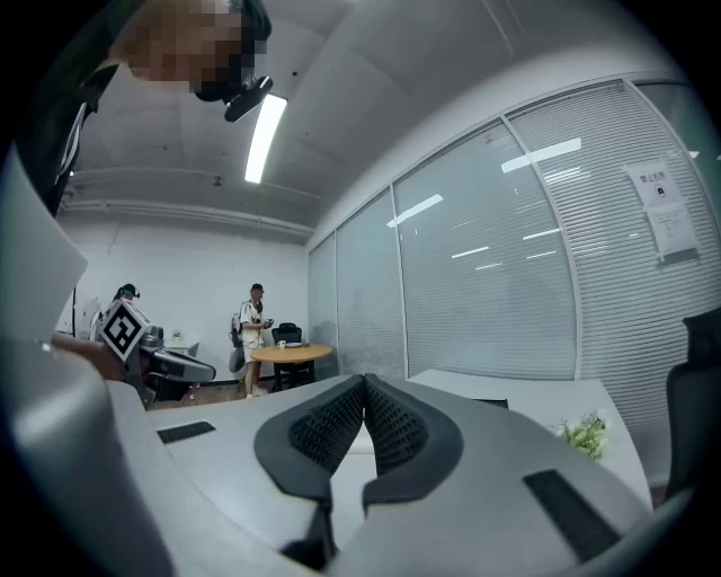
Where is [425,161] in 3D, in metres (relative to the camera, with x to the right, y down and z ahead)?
(0.535, -1.144, 1.249)

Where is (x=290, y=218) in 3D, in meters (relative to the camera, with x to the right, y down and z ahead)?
(-1.560, -1.538, 3.257)

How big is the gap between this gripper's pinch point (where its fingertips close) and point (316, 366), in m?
3.157

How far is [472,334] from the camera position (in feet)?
3.077

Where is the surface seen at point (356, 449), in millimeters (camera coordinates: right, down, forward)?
(-24, 471, 402)

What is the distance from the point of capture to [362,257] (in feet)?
6.217

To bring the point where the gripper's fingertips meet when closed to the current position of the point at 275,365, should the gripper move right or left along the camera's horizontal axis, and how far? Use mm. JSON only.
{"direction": "left", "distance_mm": 1061}

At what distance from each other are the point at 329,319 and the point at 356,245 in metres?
1.161

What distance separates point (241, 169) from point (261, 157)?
128.5cm

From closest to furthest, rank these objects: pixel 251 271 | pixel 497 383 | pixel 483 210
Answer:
pixel 497 383, pixel 483 210, pixel 251 271

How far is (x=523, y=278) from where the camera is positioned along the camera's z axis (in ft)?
2.395

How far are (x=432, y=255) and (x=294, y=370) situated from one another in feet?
7.491

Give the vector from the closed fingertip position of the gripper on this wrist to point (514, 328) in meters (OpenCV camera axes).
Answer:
(0.828, 0.151, 0.643)

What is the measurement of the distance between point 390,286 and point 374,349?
64.8cm

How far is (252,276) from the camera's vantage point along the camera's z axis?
2.844m

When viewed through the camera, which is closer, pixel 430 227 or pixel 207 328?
pixel 430 227

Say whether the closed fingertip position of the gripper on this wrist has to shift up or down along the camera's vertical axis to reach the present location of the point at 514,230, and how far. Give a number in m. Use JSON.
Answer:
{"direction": "up", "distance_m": 0.403}

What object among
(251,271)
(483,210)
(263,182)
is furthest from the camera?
(251,271)

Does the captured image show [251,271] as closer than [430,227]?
No

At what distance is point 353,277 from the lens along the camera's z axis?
6.603ft

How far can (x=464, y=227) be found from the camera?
1.010 meters

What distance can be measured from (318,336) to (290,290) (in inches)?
43.69

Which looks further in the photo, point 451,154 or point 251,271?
point 251,271

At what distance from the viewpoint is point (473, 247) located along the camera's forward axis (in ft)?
3.157

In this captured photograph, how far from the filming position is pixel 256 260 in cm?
291.0

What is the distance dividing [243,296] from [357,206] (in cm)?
249.1

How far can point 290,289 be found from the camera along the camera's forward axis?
319.1 cm
